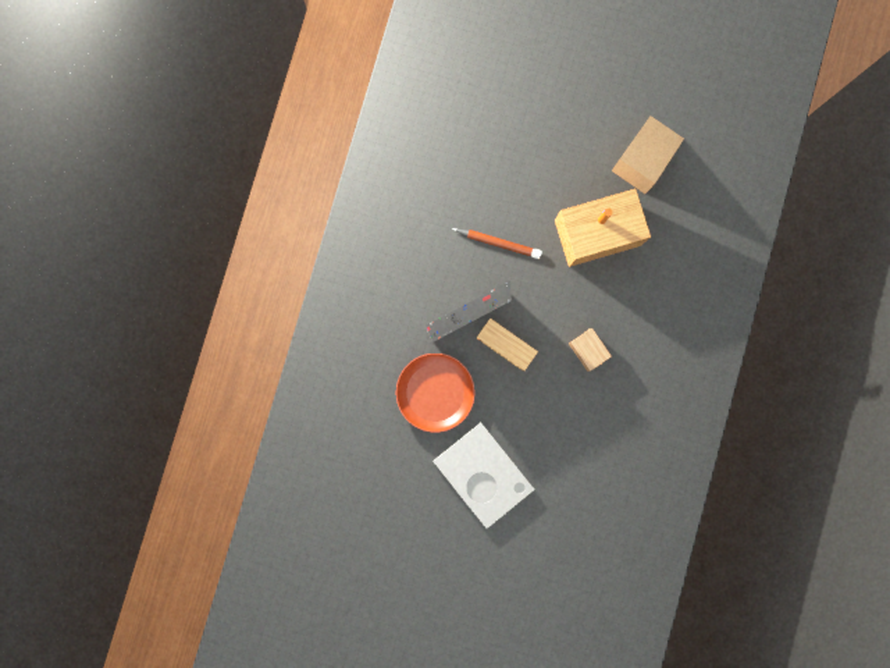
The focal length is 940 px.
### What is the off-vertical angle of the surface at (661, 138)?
57 degrees

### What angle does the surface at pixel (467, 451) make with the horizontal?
0 degrees

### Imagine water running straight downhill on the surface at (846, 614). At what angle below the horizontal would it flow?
90 degrees

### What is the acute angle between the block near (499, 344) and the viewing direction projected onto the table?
53 degrees

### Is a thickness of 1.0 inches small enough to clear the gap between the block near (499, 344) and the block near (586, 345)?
yes

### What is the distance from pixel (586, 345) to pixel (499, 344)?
4.1 inches

